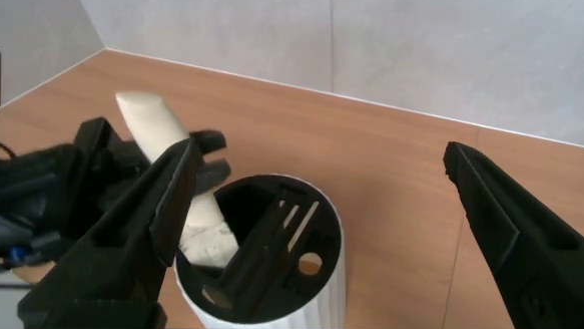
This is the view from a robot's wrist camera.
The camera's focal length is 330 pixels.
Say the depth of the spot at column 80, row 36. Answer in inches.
approximately 38.3 in

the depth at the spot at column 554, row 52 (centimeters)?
approximately 50.1 cm

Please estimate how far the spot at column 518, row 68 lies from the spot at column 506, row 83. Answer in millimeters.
approximately 33 mm

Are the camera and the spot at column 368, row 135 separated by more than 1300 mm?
no

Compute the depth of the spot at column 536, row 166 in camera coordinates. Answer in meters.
approximately 0.555 m

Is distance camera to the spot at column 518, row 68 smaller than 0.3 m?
no

